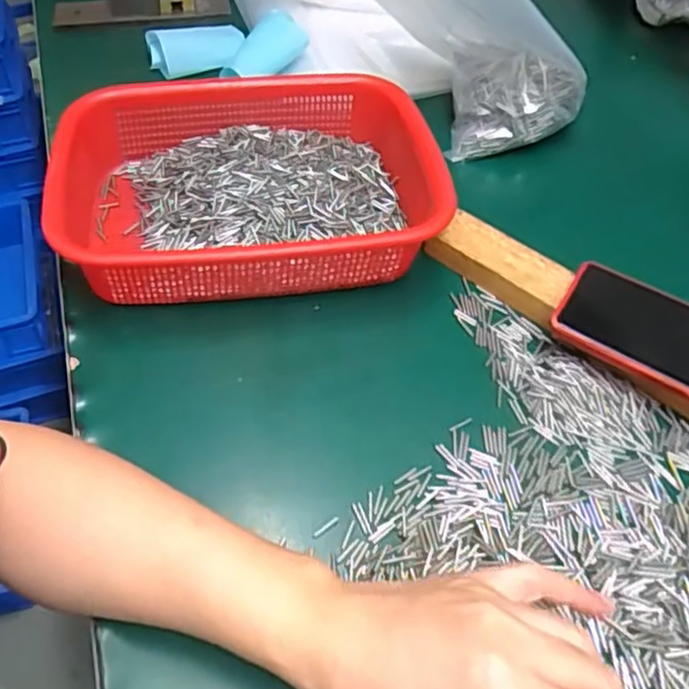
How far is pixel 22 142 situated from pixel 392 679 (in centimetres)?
107.3

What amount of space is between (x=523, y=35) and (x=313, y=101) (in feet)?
0.60

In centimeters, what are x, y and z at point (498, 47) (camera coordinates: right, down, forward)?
(13.5, -26.3, 55.6)

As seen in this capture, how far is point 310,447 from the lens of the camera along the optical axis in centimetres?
41.4

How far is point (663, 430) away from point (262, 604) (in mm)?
281

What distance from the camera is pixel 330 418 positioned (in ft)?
1.40

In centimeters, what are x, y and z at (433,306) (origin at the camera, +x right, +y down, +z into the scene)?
(6.3, -3.1, 48.8)

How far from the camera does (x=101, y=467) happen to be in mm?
332

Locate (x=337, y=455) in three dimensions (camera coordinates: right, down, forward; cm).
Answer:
(-0.6, 6.6, 41.2)

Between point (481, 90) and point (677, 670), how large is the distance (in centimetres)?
43.9

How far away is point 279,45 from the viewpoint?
0.65 metres

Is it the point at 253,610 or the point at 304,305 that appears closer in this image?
the point at 253,610

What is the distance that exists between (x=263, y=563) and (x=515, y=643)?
108 mm

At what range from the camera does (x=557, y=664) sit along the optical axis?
276mm

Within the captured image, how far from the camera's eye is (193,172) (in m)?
0.51

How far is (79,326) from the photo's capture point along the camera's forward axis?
438 mm

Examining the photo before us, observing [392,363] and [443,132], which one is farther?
[443,132]

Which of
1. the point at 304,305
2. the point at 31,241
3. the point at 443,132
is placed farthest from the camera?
the point at 31,241

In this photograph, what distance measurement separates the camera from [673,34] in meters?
0.74

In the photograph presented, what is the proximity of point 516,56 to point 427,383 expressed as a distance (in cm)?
31.8

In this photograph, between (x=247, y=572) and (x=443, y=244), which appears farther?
(x=443, y=244)

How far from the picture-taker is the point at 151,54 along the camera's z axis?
63.1 cm

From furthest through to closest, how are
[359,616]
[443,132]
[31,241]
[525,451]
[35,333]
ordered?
[31,241] → [35,333] → [443,132] → [525,451] → [359,616]
